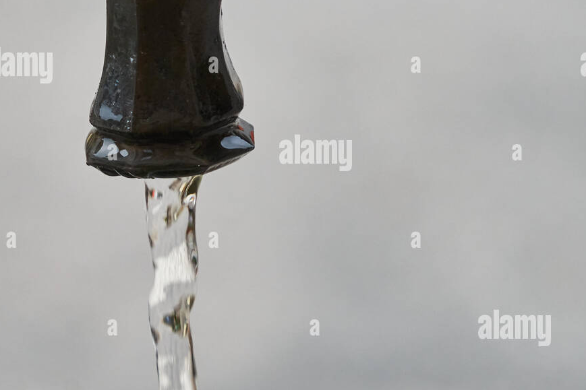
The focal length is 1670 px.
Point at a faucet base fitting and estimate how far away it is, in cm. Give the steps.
Position in the image: (169, 153)
Edge pixels: (87, 160), (253, 144)
Size in pixels = sqrt((253 - 87)^2 + (160 - 144)^2) = 167 px
Physical size ≈ 3.2 cm
Depth = focal length * physical size / size in pixels = 1670 * 3.2 / 167 = 32.0 cm
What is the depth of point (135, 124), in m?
0.315
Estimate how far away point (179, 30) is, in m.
0.313
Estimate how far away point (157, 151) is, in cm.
31.8
